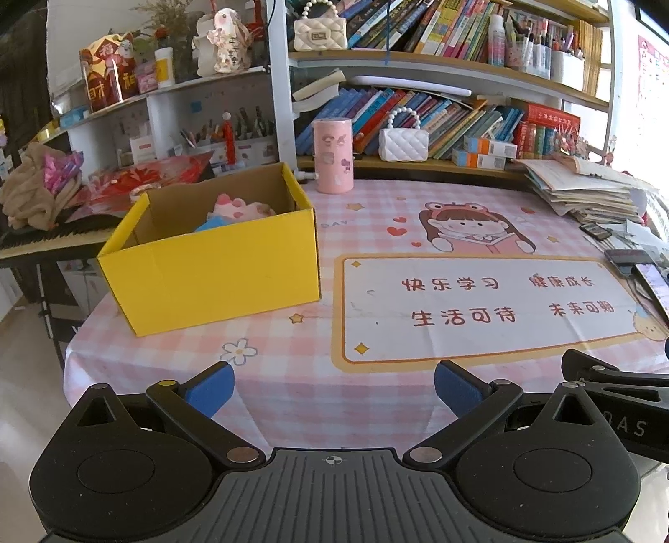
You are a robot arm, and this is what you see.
farther target (point (x=333, y=381), the pink cylinder near (x=333, y=156)) ... the pink cylinder near (x=333, y=156)
farther target (the pink plush toy near (x=241, y=208), the yellow cardboard box near (x=218, y=267)) ... the pink plush toy
farther target (point (x=188, y=86), point (x=337, y=396)) ... point (x=188, y=86)
farther target (point (x=345, y=171), point (x=313, y=426)) ... point (x=345, y=171)
